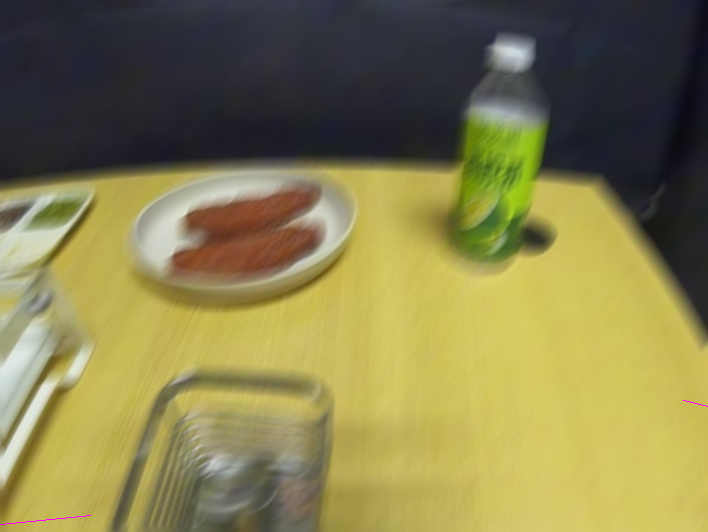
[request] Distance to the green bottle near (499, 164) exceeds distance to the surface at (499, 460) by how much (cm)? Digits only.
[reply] 9.5
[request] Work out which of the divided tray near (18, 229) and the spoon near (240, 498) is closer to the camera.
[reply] spoon
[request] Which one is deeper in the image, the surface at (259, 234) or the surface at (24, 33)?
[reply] surface at (24, 33)
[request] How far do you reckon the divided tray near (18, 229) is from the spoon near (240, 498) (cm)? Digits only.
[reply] 44.2
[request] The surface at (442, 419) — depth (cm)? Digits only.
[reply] 30.1
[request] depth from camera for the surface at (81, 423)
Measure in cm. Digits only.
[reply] 28.4
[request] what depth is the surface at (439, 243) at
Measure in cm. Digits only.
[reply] 45.8
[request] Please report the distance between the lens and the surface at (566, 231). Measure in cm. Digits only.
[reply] 48.5
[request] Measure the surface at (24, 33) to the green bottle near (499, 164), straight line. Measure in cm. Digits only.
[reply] 61.7
